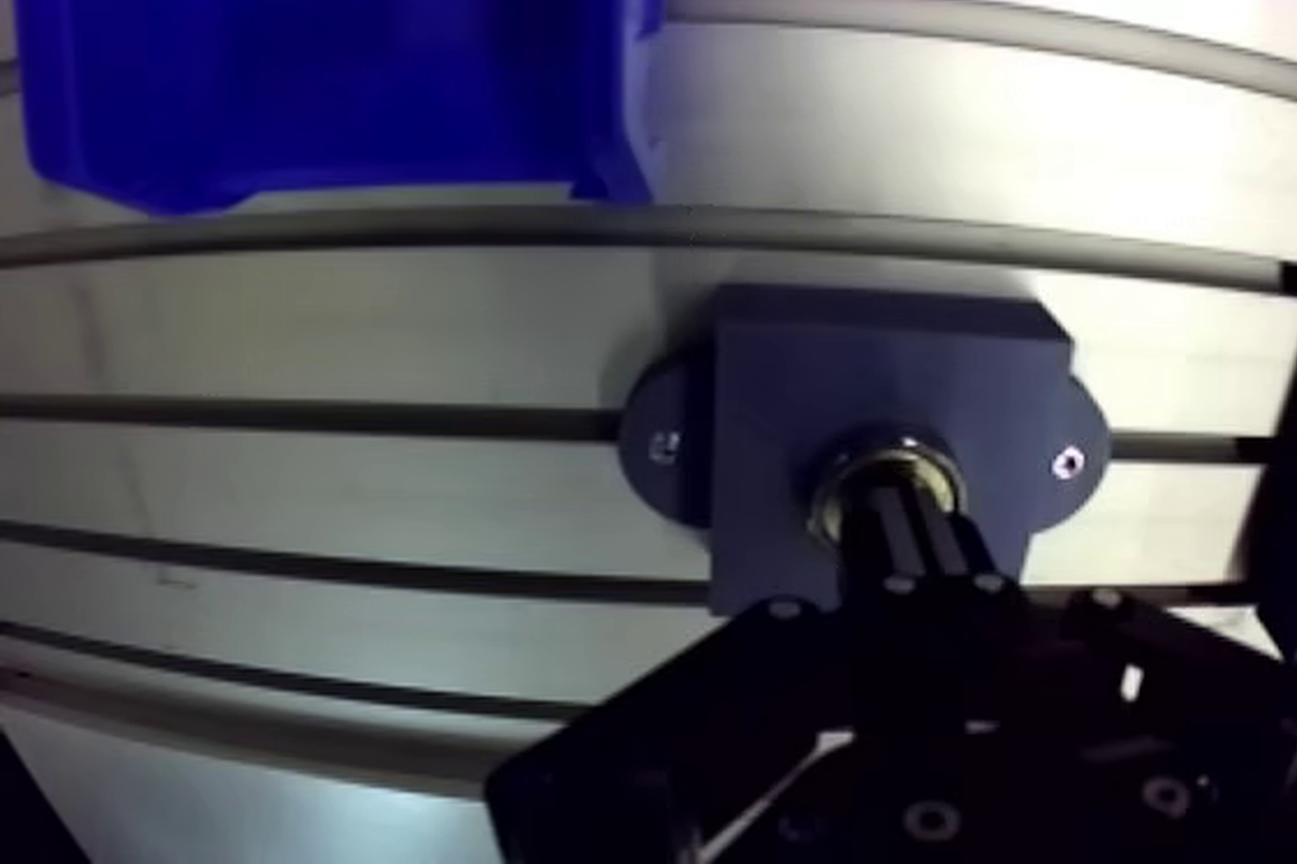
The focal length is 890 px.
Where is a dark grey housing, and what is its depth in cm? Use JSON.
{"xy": [765, 387], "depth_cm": 18.1}
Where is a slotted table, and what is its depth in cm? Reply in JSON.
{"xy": [348, 318], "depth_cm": 19.9}
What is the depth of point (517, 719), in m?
0.265
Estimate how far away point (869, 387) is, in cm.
18.1
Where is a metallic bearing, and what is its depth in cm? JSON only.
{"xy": [892, 473], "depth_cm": 18.1}
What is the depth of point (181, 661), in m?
0.264
